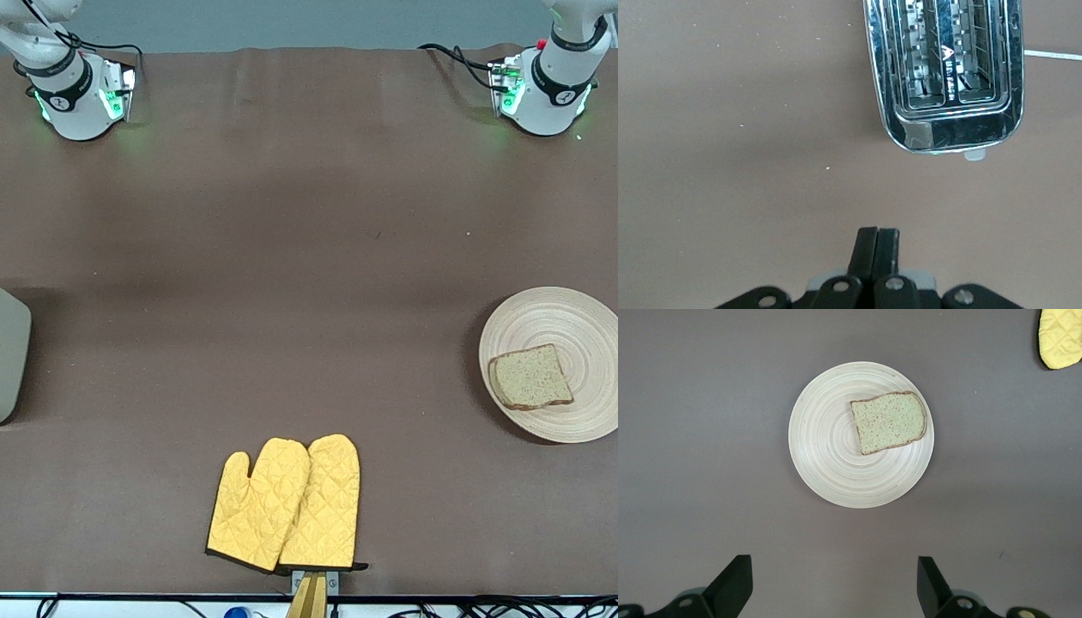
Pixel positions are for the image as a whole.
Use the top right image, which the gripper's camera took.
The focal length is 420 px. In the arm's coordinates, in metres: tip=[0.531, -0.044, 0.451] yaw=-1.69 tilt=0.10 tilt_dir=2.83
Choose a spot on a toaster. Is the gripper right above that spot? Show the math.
Toaster: pixel (942, 128)
Spot straight below the gripper: (897, 99)
Gap right in the image ≈ 0.046 m
Gap up in the image ≈ -0.032 m
Image right, in the arm's axes = (cos(yaw), sin(yaw)) = (cos(-1.69), sin(-1.69)) = (-0.119, -0.993)
Image up, in the arm's axes = (-sin(yaw), cos(yaw)) = (0.993, -0.119)
Move = gap right × image right + gap up × image up = 0.046 × (-0.119, -0.993) + (-0.032) × (0.993, -0.119) = (-0.037, -0.042) m
Goal = tip + move = (0.531, -0.044) + (-0.037, -0.042) = (0.494, -0.086) m
Length of the move = √((-0.037)² + (-0.042)²) = 0.056 m
Lined up (within 0.02 m)? 0.056 ≥ 0.02, so no
